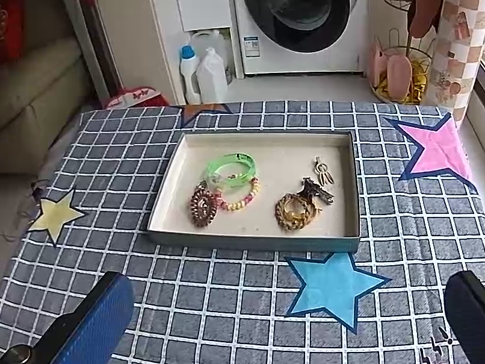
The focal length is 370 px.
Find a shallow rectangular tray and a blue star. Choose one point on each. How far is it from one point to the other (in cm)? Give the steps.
Shallow rectangular tray: at (285, 156), depth ≈ 60.9 cm
Blue star: at (332, 284), depth ≈ 44.9 cm
Offset in the image plane ≈ 17.6 cm
Depth offset = 60.9 - 44.9 = 16.0 cm
Distance = sqrt(offset in the image plane^2 + depth offset^2) = sqrt(17.6^2 + 16.0^2) = 23.8 cm
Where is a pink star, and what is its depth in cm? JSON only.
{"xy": [439, 153], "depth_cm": 59.9}
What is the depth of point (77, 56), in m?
1.342
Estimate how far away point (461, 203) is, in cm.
52.3
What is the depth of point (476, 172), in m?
1.310
